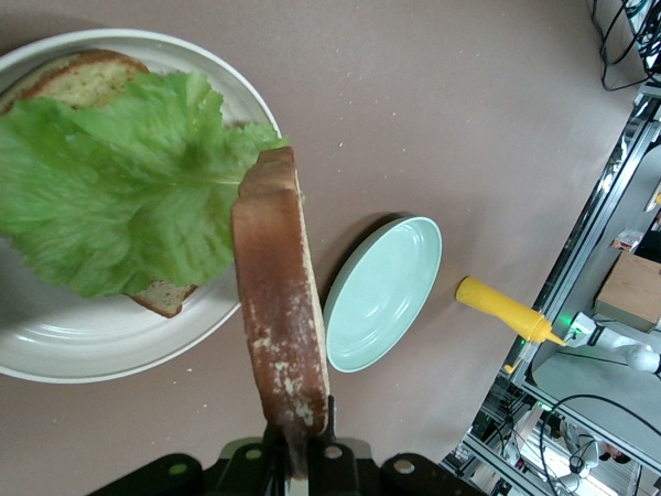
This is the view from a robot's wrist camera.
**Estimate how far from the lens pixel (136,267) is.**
I'd estimate 233 millimetres.

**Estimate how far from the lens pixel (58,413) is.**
I'd estimate 278 millimetres.

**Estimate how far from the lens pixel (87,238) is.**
I'd estimate 207 millimetres.

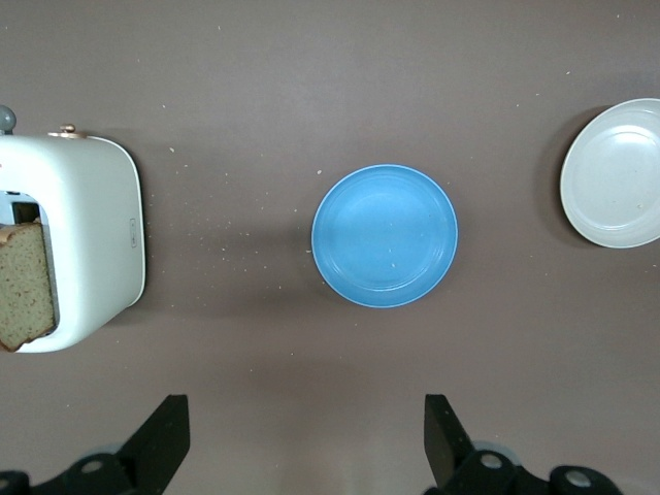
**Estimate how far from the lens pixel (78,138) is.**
I'd estimate 475 millimetres.

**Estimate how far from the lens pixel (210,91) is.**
I'd estimate 513 millimetres.

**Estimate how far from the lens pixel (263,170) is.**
I'd estimate 539 millimetres.

